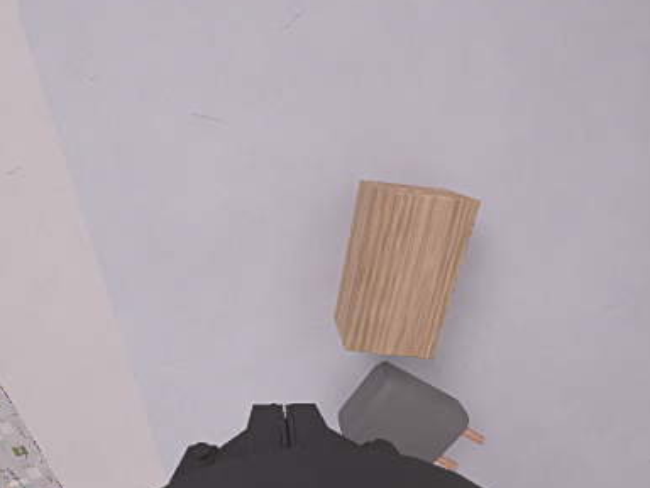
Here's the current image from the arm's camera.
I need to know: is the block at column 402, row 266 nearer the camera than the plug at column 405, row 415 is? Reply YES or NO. YES
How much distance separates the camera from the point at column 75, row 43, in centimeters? Roughly 14.1 centimeters
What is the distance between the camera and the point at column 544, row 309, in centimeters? Roughly 19.7 centimeters
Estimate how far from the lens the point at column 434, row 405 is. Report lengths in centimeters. Roughly 18.0 centimeters
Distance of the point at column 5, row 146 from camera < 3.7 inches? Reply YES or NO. NO
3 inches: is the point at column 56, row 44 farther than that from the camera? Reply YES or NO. YES
